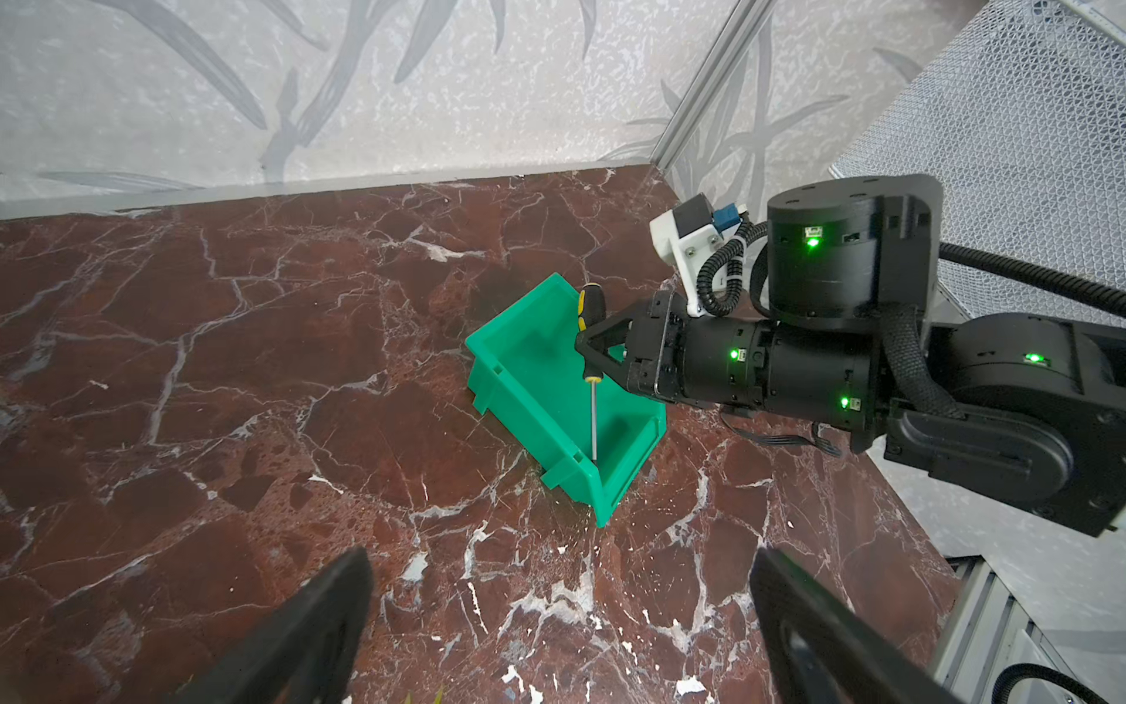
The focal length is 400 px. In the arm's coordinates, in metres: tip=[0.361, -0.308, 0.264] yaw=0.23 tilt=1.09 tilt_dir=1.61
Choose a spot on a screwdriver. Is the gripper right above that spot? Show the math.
Screwdriver: at (592, 299)
Spot straight below the gripper: (441, 618)
Gap right in the picture: about 0.083 m
Gap up in the picture: about 0.217 m
Picture right, in the arm's axes = (cos(yaw), sin(yaw)) = (cos(0.23), sin(0.23)) = (0.974, 0.228)
Picture up, in the arm's axes = (-sin(yaw), cos(yaw)) = (-0.228, 0.974)
Move = gap right * picture right + gap up * picture up = 0.083 * (0.974, 0.228) + 0.217 * (-0.228, 0.974) = (0.031, 0.230) m
Goal = tip + move = (0.361, -0.308) + (0.031, 0.230) = (0.392, -0.078) m
Length of the move = sqrt(0.031^2 + 0.230^2) = 0.232 m
Lined up (within 0.02 m)? 0.232 >= 0.02, so no
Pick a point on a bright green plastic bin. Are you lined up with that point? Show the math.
Bright green plastic bin: at (549, 423)
Spot straight below the gripper: (441, 618)
Gap right in the picture: about 0.058 m
Gap up in the picture: about 0.121 m
Picture right, in the arm's axes = (cos(yaw), sin(yaw)) = (cos(0.23), sin(0.23)) = (0.974, 0.228)
Picture up, in the arm's axes = (-sin(yaw), cos(yaw)) = (-0.228, 0.974)
Move = gap right * picture right + gap up * picture up = 0.058 * (0.974, 0.228) + 0.121 * (-0.228, 0.974) = (0.029, 0.131) m
Goal = tip + move = (0.361, -0.308) + (0.029, 0.131) = (0.390, -0.177) m
Length of the move = sqrt(0.029^2 + 0.131^2) = 0.134 m
Lined up (within 0.02 m)? 0.134 >= 0.02, so no
